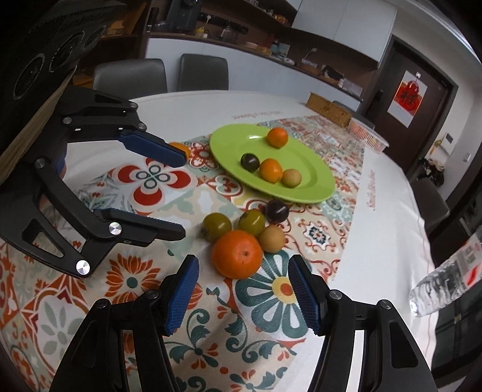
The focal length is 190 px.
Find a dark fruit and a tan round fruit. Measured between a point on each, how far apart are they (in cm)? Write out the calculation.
Dark fruit: pixel (250, 161), depth ~ 24.9 cm
Tan round fruit: pixel (271, 237), depth ~ 17.3 cm
Difference in the image plane ~ 9.3 cm
Depth difference = 24.9 - 17.3 = 7.6 cm
Total distance = sqrt(difference in the image plane**2 + depth difference**2) = sqrt(9.3**2 + 7.6**2) = 12.0 cm
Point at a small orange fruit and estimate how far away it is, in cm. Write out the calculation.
Location: (236, 255)
Edges: (216, 269), (257, 241)
Size in the image = sqrt((257 - 216)**2 + (269 - 241)**2) = 50 px
True size ~ 4.0 cm
Depth = focal length * true size / size in the image = 190 * 4.0 / 50 = 15.2 cm
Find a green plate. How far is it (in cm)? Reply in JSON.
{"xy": [233, 140], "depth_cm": 31.1}
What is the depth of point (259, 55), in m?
1.225
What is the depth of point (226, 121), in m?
0.400
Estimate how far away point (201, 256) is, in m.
0.163
